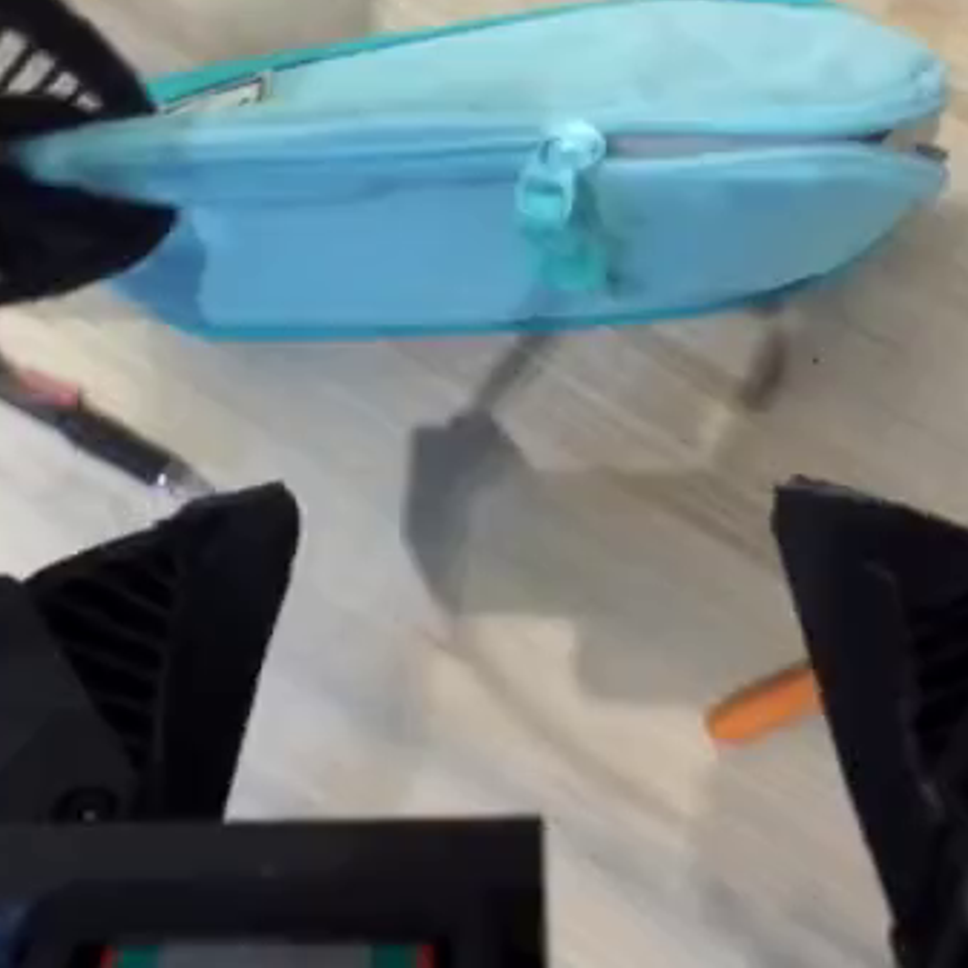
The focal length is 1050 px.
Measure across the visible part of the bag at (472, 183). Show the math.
True span ≈ 17.8 cm
Opposite edges: (175, 228), (936, 114)
Span in the image = √((936 − 175)² + (228 − 114)²) = 769 px
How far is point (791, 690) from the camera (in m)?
0.311
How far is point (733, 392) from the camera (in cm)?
30.8
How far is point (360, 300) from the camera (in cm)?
28.2
